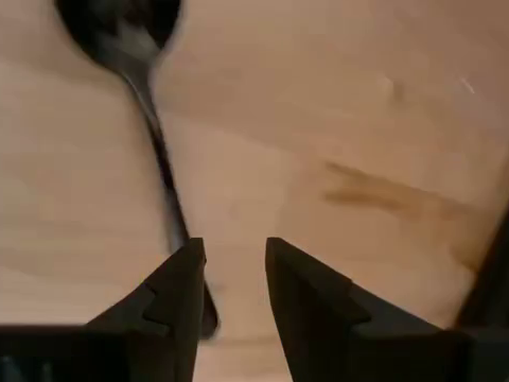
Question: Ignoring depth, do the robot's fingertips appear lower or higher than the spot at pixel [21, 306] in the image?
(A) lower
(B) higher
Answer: (B)

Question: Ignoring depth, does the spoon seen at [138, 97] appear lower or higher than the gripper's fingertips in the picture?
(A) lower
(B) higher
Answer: (B)

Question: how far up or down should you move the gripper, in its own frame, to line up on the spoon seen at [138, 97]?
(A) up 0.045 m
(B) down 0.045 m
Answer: (A)

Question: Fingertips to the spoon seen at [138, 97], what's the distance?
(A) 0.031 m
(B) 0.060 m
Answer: (B)

